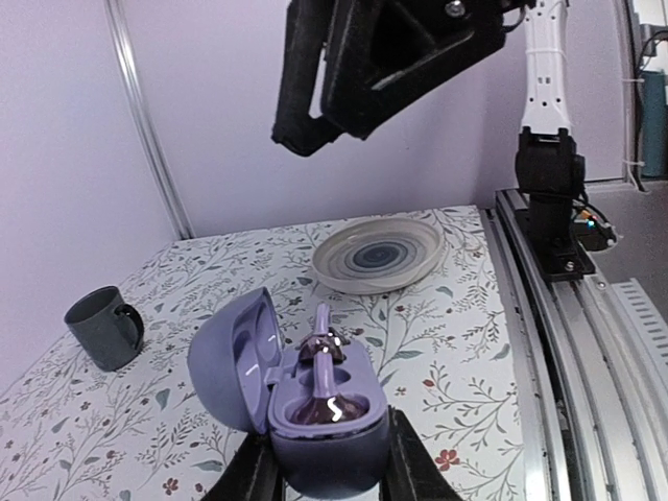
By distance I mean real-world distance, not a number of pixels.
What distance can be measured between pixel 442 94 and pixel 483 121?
0.090 meters

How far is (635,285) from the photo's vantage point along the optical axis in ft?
0.981

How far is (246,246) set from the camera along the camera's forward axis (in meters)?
0.674

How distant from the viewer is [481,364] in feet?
0.949

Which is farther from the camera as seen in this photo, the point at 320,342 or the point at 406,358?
the point at 406,358

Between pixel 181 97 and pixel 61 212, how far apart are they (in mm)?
360

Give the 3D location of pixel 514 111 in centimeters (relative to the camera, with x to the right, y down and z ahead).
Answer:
(32.8, -24.2, 54.9)

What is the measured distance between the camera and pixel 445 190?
65.6cm

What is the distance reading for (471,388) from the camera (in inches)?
10.59

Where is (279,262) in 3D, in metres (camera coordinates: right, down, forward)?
(-0.085, 0.027, 0.580)

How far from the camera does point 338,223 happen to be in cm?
66.6

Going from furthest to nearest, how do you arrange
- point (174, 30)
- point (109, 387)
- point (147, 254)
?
point (147, 254) → point (174, 30) → point (109, 387)

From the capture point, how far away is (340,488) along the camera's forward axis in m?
0.065

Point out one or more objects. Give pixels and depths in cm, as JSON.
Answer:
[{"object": "open charging case", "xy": [314, 412], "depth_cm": 6.9}]

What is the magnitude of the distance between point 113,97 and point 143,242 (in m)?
0.347

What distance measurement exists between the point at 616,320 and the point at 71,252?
0.836 metres

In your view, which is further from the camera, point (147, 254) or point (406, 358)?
point (147, 254)

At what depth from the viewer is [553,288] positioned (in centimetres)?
34.5
